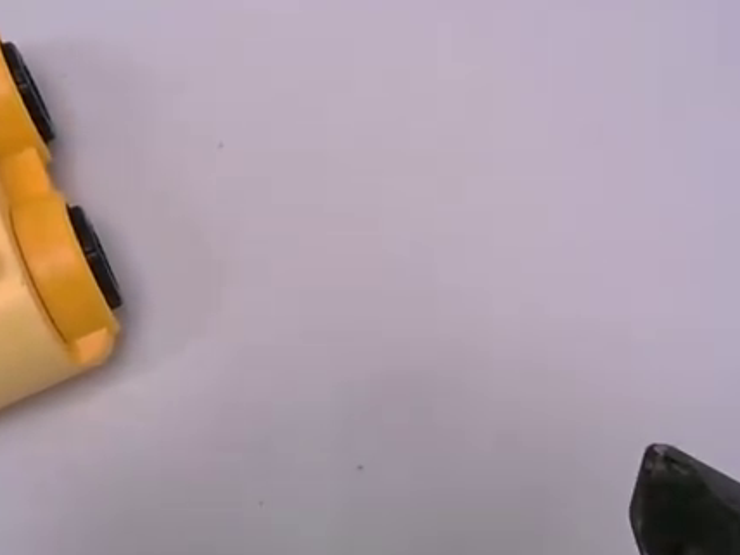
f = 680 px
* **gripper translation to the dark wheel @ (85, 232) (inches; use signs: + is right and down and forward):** [-1.9, -0.3, 2.6]
